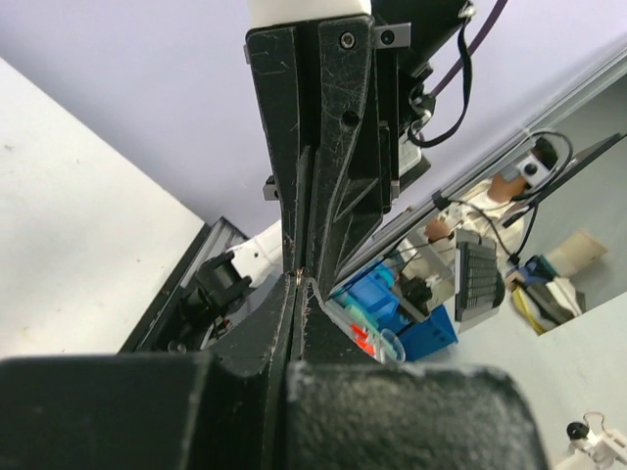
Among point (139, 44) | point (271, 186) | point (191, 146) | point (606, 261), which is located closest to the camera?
point (271, 186)

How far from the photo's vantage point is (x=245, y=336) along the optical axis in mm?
87

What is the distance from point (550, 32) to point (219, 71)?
58.9 centimetres

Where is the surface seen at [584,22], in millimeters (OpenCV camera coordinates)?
(457, -364, 638)

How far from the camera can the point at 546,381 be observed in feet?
7.303

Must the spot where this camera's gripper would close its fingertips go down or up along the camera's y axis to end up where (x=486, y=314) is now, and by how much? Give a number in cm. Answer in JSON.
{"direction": "down", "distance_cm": 15.4}

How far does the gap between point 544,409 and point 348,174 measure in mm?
2523

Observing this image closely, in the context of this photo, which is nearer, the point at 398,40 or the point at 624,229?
the point at 398,40

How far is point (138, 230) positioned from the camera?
0.690 metres

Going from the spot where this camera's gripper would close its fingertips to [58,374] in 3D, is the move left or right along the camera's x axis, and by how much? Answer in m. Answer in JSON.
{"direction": "left", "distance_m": 0.017}

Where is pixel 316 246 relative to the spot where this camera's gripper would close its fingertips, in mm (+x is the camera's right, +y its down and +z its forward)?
(7, -14, 8)

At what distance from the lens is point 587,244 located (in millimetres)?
2705

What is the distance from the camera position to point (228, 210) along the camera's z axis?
2.914 ft

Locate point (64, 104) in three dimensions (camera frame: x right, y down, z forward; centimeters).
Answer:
(-50.6, -27.6, 77.9)

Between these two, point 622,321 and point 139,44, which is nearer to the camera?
point 139,44

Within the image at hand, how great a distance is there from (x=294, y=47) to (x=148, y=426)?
16.7 cm

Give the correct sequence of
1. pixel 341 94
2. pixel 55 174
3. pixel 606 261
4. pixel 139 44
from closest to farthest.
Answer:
pixel 341 94
pixel 55 174
pixel 139 44
pixel 606 261

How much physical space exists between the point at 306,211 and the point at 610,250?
3.395 meters

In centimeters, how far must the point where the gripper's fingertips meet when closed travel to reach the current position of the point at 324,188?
4.2

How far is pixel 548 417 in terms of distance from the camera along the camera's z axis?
208.8cm

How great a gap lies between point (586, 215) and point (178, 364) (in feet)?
12.456

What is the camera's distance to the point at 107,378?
0.033 m

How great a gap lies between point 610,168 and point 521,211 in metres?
3.484

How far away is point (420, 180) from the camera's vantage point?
2.633 feet

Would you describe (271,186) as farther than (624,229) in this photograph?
No

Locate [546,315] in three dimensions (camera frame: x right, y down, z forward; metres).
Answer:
(1.551, 0.505, 2.521)

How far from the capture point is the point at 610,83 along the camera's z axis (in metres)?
0.666
